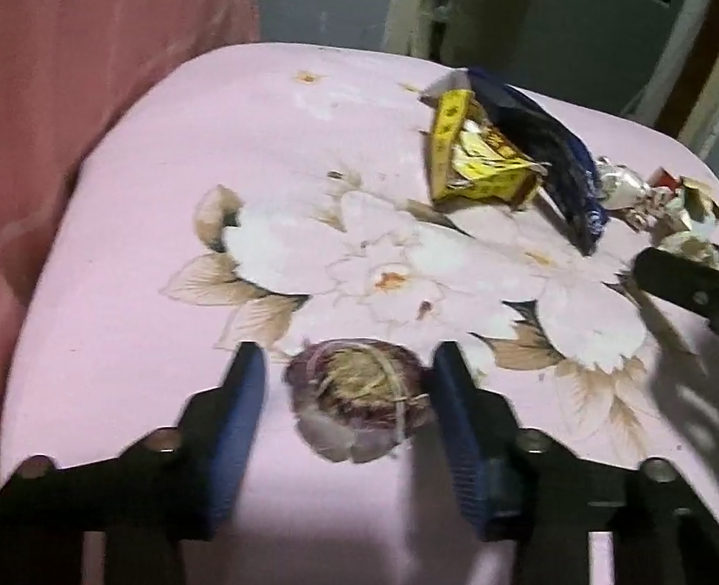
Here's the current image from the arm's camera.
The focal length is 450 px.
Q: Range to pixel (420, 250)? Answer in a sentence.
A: The estimated depth of pixel (420, 250) from the camera is 0.170 metres.
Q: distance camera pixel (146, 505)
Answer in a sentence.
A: Along the camera's viewing axis, pixel (146, 505) is 0.064 metres out.
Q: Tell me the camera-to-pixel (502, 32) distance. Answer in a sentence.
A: From the lens, pixel (502, 32) is about 1.013 metres away.
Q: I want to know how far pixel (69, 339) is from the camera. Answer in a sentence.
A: Seen from the camera, pixel (69, 339) lies at a depth of 0.123 metres.
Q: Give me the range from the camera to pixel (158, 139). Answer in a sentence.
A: Measured from the camera, pixel (158, 139) is 0.189 metres away.
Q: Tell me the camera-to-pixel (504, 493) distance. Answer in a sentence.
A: From the lens, pixel (504, 493) is about 0.073 metres away.
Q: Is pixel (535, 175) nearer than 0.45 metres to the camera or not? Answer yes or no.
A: yes
